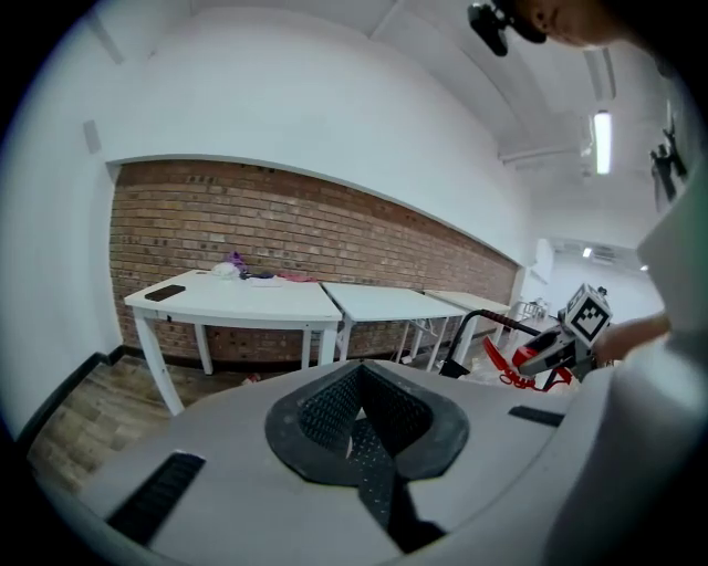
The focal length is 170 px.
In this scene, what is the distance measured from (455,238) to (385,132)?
1219 millimetres

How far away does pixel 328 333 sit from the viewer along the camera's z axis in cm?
60.5

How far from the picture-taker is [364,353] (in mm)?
1413

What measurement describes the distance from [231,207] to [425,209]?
1.342 meters

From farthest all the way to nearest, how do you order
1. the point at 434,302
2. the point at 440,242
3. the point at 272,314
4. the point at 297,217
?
the point at 440,242, the point at 434,302, the point at 297,217, the point at 272,314

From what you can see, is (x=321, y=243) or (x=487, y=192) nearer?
(x=321, y=243)

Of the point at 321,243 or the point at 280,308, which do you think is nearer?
the point at 280,308

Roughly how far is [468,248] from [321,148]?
1.806 m

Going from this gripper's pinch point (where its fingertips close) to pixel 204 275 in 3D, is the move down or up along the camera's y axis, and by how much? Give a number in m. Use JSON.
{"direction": "up", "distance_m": 0.080}

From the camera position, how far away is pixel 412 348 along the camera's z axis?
1.587m

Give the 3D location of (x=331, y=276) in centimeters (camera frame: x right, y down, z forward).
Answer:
(-18.0, -2.7, 115.3)

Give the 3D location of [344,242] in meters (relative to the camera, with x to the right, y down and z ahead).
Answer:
(-0.087, -0.265, 1.139)

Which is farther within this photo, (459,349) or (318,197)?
(459,349)

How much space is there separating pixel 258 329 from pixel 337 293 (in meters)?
0.634

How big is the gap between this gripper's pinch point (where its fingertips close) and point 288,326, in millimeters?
509

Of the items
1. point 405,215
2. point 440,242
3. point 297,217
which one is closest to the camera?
point 297,217

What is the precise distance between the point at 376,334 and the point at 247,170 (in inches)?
60.77

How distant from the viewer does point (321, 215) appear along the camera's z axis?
1.035m

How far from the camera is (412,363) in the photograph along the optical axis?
1519mm

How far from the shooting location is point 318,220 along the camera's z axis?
1.036 m

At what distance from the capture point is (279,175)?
873 mm

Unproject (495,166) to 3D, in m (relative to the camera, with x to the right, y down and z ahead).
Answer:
(1.782, -1.484, 1.531)

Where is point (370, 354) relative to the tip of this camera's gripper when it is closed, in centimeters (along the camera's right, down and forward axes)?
(10.9, 61.9, 133.4)

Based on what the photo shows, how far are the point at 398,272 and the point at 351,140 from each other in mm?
1033

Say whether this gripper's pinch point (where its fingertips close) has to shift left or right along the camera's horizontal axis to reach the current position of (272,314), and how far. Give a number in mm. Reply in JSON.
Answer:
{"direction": "left", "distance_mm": 278}

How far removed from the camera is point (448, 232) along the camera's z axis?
1534 millimetres

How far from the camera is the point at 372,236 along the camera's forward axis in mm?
1212
